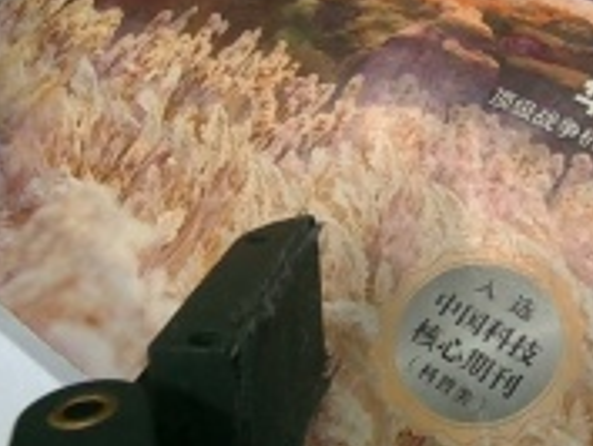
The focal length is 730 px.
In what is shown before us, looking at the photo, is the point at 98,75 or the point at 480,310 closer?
the point at 480,310

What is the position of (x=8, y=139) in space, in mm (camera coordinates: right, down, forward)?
(-48, -14, 139)

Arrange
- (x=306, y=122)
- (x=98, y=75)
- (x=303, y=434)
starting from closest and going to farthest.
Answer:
(x=303, y=434), (x=306, y=122), (x=98, y=75)

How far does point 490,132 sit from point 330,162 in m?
0.025

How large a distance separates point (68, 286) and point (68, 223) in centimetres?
1.2

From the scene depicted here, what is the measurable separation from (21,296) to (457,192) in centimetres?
6.7

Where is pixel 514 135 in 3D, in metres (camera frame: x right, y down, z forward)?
(0.032, -0.013, 0.103)

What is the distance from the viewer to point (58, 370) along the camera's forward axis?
4.54 inches

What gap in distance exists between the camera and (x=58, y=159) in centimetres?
13.3

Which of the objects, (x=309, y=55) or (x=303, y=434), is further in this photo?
(x=309, y=55)

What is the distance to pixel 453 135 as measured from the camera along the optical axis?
0.106 m

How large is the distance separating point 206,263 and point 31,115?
50 mm

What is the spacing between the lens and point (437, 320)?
0.094 m

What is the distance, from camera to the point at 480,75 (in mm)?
112

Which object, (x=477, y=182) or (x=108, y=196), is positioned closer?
(x=477, y=182)

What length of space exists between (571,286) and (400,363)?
0.024 meters

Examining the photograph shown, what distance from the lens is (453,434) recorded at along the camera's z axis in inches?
3.40

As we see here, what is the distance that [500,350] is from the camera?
8.8cm

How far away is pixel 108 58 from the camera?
0.475ft

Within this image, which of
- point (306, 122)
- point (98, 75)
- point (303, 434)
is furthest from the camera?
point (98, 75)

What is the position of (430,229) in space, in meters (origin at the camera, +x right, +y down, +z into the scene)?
(0.019, 0.001, 0.101)

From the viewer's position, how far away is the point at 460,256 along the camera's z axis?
0.097m
